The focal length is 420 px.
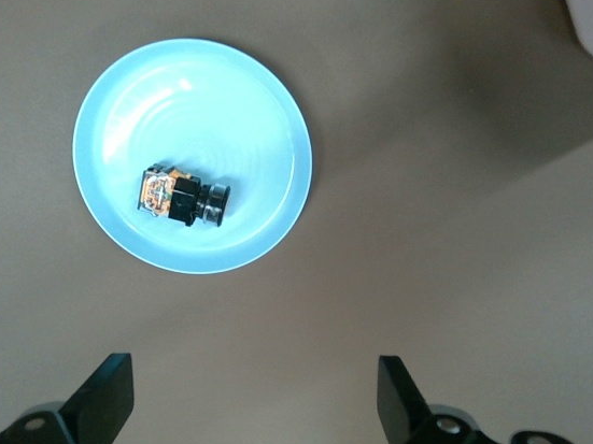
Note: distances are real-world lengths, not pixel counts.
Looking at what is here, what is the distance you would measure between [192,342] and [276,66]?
26.3 centimetres

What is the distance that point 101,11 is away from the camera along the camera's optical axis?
0.979 ft

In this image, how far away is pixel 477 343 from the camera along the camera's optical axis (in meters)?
0.423

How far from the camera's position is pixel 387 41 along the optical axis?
322 millimetres

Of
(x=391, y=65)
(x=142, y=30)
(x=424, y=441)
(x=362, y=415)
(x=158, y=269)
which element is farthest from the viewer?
(x=362, y=415)

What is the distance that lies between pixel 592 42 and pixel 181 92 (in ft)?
1.008

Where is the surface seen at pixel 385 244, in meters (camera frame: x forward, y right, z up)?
(0.379, 0.080, -0.020)

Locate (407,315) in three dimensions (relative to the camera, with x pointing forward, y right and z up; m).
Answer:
(0.406, 0.106, -0.090)

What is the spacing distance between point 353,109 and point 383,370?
241 mm

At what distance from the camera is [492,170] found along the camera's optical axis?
14.30 inches

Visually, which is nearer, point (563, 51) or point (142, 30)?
point (142, 30)

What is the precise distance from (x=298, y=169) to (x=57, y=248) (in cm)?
22.2

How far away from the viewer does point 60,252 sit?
0.358 m

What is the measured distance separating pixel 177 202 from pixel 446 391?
1.110ft

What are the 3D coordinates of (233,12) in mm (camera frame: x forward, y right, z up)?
(306, -47, 156)

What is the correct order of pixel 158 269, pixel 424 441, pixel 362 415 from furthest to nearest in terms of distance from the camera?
pixel 362 415 > pixel 158 269 > pixel 424 441

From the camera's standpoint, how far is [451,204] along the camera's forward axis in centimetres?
37.1

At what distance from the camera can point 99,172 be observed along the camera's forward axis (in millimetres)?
329

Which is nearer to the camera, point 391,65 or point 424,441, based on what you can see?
point 424,441

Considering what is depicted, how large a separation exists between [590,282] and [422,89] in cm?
25.5

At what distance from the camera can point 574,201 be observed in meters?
0.379

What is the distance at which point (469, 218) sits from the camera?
1.236ft

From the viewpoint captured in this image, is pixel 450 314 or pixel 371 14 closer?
pixel 371 14
